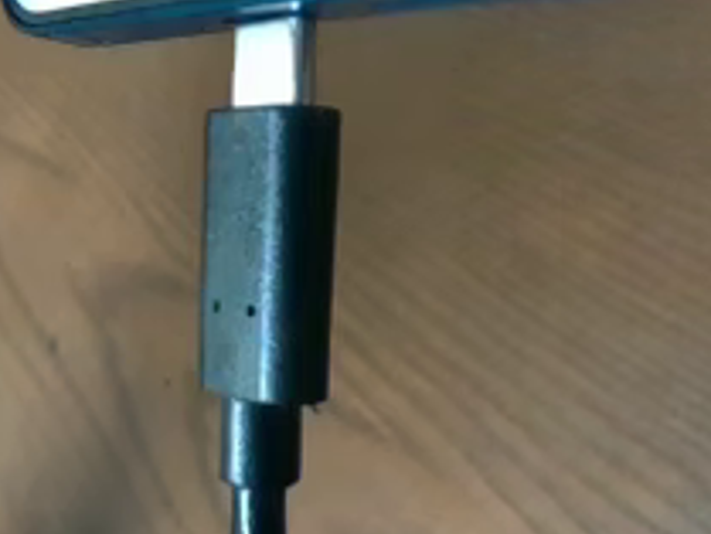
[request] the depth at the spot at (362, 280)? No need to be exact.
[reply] 0.37m.
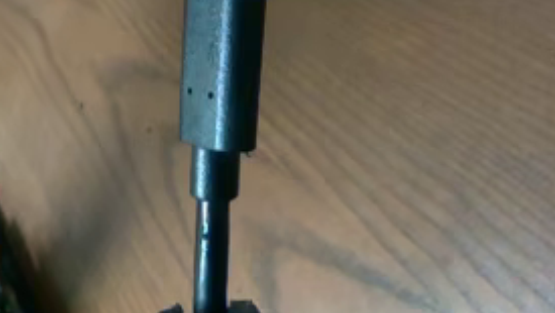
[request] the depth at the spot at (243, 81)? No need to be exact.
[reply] 0.09m.
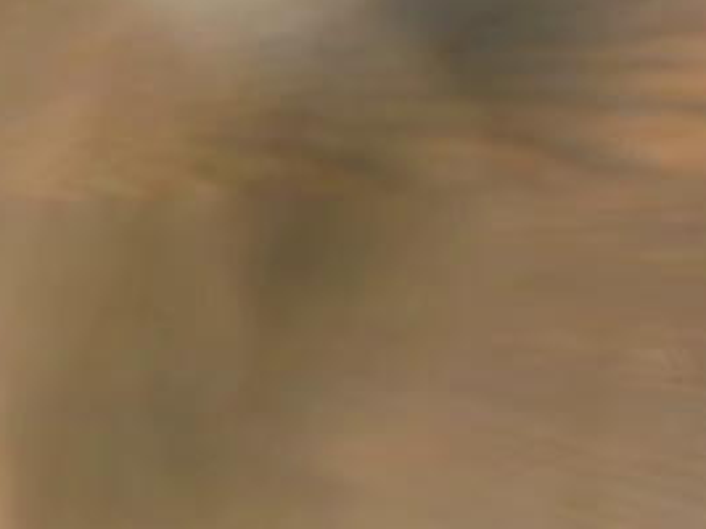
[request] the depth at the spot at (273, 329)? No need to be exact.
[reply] 0.34m.
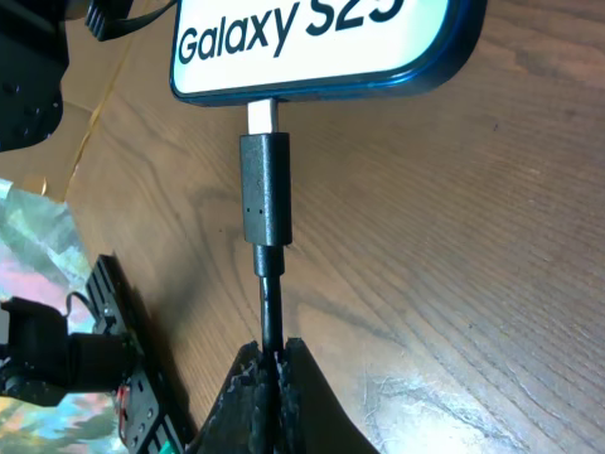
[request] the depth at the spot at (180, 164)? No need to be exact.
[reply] 0.52m.
